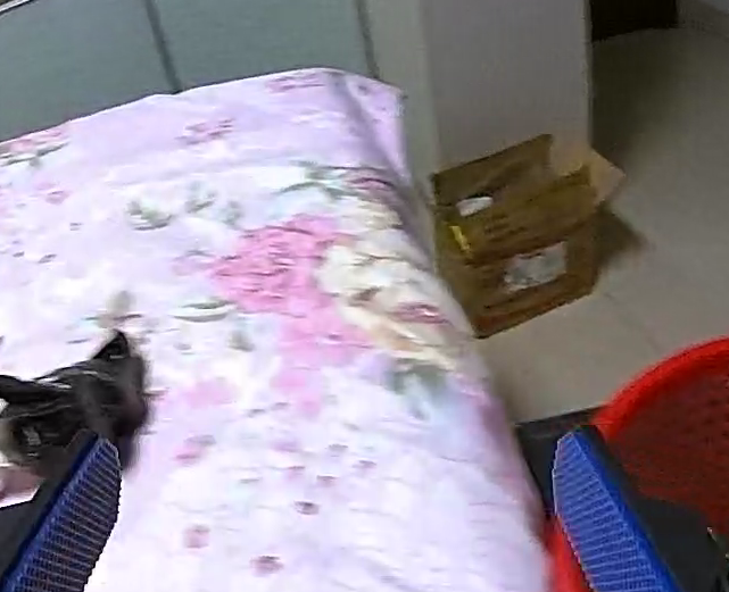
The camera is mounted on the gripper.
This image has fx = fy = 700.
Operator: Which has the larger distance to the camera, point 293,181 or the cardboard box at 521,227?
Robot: cardboard box at 521,227
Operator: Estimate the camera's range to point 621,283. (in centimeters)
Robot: 128
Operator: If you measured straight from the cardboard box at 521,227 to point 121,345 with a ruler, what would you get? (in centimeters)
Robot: 91
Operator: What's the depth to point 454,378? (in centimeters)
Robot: 30
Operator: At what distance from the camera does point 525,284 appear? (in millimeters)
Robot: 1204
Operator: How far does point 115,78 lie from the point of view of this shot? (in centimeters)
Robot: 117
